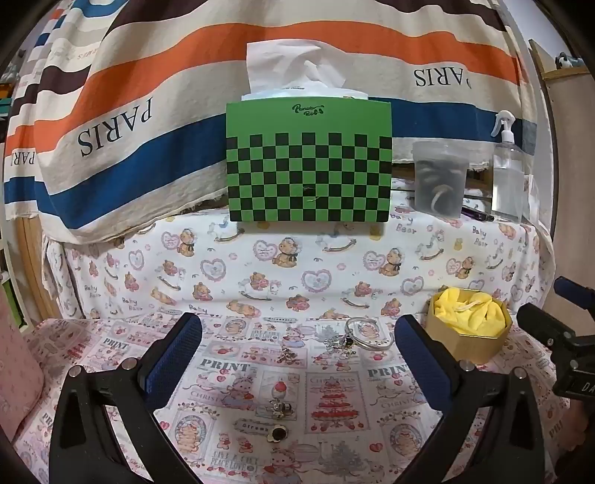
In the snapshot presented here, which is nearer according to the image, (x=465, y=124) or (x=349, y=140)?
(x=349, y=140)

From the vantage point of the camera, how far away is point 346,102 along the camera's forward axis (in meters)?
0.189

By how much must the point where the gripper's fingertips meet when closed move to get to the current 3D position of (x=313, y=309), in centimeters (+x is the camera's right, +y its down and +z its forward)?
(2.4, 4.7, 16.9)

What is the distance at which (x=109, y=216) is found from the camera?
23.6cm

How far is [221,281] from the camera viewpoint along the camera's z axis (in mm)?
283

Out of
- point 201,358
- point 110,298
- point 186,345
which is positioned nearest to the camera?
point 186,345

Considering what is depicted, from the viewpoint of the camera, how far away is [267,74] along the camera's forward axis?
0.786ft

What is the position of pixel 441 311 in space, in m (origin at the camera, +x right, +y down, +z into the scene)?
(0.193, 0.084, 0.251)

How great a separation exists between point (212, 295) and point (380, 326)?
0.751 ft

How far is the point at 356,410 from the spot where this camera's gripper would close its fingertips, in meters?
0.121

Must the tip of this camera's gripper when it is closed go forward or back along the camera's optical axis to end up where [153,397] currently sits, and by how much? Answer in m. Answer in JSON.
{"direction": "back", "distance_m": 0.077}

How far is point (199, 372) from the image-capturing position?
0.194 meters

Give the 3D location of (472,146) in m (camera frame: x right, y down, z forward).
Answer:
(0.299, -0.172, 0.272)

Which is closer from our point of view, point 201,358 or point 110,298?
point 201,358

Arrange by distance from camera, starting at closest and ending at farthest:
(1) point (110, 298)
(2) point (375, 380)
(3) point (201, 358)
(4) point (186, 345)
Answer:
(4) point (186, 345) < (2) point (375, 380) < (3) point (201, 358) < (1) point (110, 298)

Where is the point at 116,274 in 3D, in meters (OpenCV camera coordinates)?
(-0.295, 0.042, 0.289)

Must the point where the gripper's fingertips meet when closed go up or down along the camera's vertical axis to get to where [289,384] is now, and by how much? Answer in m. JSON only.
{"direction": "down", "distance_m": 0.094}

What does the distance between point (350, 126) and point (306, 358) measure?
245 millimetres

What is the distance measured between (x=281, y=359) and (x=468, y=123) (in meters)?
0.448

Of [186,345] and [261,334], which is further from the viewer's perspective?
[261,334]

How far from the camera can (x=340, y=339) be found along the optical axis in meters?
0.257

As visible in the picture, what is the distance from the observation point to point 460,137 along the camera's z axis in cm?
27.4

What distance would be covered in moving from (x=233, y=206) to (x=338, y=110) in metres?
0.149

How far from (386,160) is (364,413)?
241 millimetres

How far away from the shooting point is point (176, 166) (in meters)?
0.250

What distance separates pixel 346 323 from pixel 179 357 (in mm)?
244

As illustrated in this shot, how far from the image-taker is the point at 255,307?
30.2 centimetres
